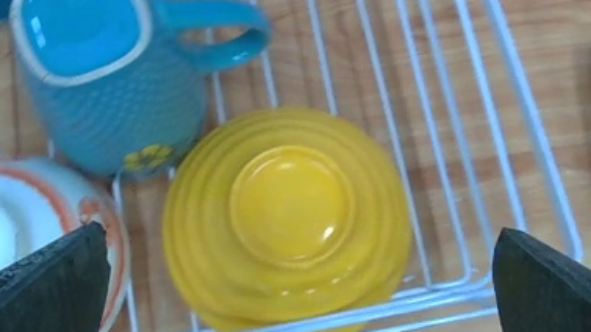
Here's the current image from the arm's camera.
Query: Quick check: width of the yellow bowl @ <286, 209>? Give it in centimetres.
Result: roughly 11.8 centimetres
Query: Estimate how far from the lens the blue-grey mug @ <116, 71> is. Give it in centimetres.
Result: roughly 25.4 centimetres
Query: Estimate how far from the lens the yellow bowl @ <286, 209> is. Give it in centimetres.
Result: roughly 29.8 centimetres
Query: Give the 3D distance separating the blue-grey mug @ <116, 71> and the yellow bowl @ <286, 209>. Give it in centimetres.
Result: roughly 9.4 centimetres
